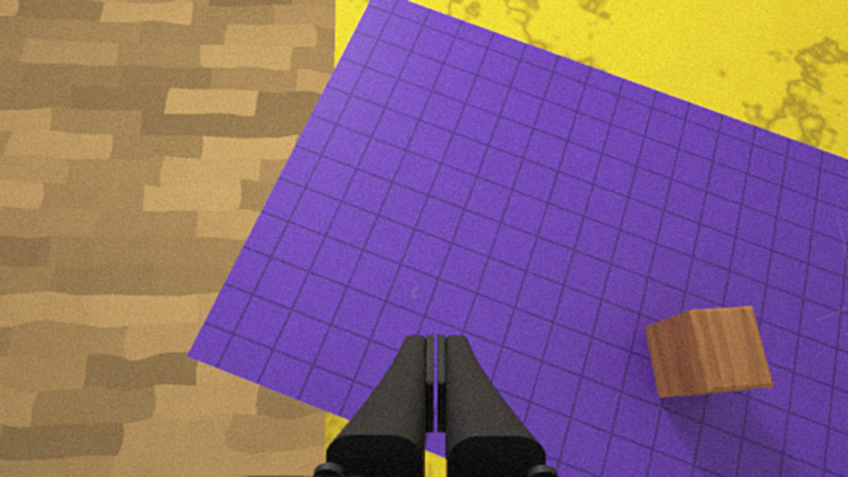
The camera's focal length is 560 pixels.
[request] What vertical offset, in the gripper frame, lies between the surface at (643, 440) and the gripper's approach axis (inches)?
[reply] Down: 3.5 inches
[request] At what distance from the camera does the block located at (708, 353) appear (inches)?
[reply] 8.0 inches
[request] In which direction and by how much should the end effector translate sideways to align with the block located at (708, 353) (inches)?
[reply] Right: 3.9 inches
[request] Where does the surface at (643, 440) sit, left or right, with respect to the gripper?
[reply] Right
[request] The surface at (696, 216), relative to the gripper: left side or right side?
[reply] Right
